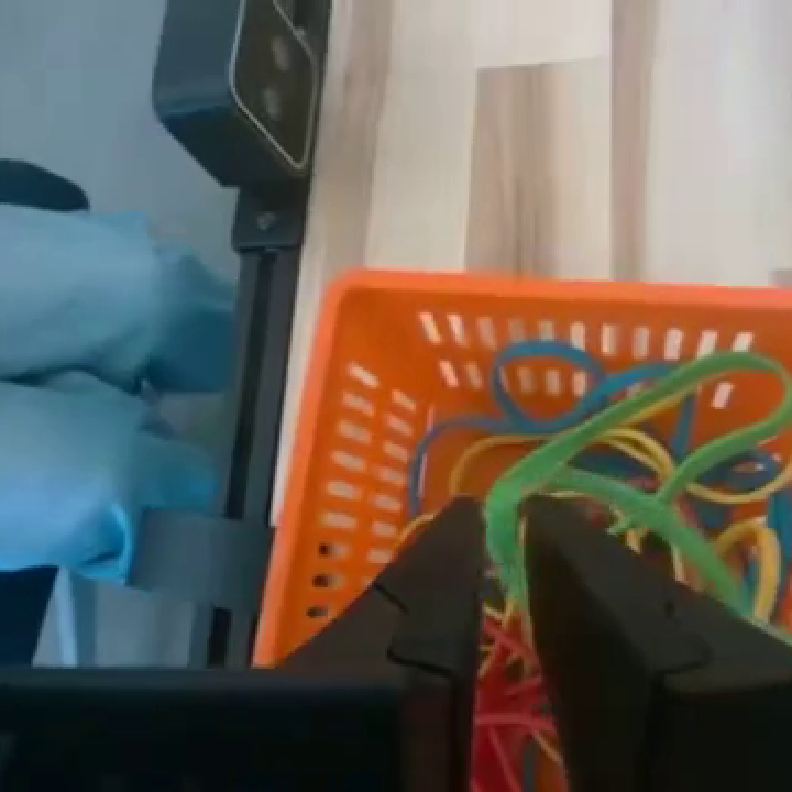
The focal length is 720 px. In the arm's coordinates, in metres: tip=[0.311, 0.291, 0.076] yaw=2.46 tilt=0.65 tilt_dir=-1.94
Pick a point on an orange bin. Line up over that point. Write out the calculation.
Orange bin: pixel (353, 441)
Where the gripper would land: (552, 552)
Error right in the picture ≈ -0.044 m
Error up in the picture ≈ 0.025 m
Picture right, in the arm's axes = (cos(yaw), sin(yaw)) = (cos(2.46), sin(2.46)) = (-0.777, 0.630)
Picture up, in the arm's axes = (-sin(yaw), cos(yaw)) = (-0.630, -0.777)
Move = error right · picture right + error up · picture up = -0.044 · (-0.777, 0.630) + 0.025 · (-0.630, -0.777) = (0.018, -0.047) m
Target = tip + move = (0.311, 0.291) + (0.018, -0.047) = (0.329, 0.244) m
Length of the move = √(0.018² + (-0.047)²) = 0.050 m
Lined up to begin with (within 0.02 m)? 0.050 ≥ 0.02, so no
